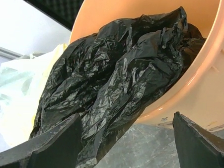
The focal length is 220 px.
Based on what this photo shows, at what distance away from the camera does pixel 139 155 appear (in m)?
0.48

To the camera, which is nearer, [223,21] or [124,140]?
[223,21]

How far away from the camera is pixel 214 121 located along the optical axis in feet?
0.94

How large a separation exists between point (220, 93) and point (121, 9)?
213 millimetres

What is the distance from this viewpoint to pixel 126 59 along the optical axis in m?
0.19

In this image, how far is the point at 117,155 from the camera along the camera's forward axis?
0.54 metres

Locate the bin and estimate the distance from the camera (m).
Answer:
[223,74], 0.205 m

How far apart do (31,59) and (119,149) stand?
0.41m

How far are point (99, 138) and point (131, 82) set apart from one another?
2.18 inches

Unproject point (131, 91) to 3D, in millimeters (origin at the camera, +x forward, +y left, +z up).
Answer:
(182, -17, -6)

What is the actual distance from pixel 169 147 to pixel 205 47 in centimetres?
31.3

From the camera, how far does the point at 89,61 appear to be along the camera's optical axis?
26.8 cm

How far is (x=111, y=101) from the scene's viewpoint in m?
0.19

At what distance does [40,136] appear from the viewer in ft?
0.34

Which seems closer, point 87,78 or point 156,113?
point 156,113

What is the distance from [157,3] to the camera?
355mm

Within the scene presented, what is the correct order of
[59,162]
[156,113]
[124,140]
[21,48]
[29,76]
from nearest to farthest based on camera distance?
1. [59,162]
2. [156,113]
3. [124,140]
4. [29,76]
5. [21,48]

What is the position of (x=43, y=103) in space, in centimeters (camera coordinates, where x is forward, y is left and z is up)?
(27.1, 8.4, -2.5)
